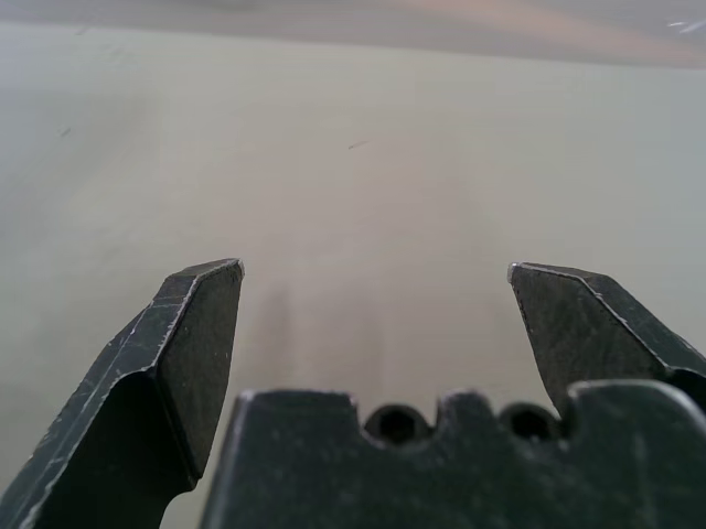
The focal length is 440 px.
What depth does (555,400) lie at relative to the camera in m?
0.081

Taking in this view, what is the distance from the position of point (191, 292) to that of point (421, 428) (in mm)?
42

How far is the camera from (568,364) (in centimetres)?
7.8

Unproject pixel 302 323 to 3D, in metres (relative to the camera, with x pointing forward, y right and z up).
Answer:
(0.124, -0.013, -0.017)

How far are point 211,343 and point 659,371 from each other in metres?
0.069

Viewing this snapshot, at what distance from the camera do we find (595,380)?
71mm

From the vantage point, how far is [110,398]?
5.5cm

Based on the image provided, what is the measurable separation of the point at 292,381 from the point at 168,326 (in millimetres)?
54

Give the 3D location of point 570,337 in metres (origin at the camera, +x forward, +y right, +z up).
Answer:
(0.078, 0.040, -0.013)

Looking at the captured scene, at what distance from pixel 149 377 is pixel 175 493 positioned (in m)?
0.022

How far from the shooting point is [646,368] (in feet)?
0.202

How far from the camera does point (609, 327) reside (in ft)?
0.224

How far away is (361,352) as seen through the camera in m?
0.119

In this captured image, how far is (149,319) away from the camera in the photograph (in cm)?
6.6

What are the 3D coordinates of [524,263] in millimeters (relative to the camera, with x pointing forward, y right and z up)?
(98, 40, 0)

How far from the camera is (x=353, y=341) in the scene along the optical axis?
0.121m

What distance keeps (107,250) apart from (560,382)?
132 mm

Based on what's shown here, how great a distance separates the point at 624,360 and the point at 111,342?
76 mm
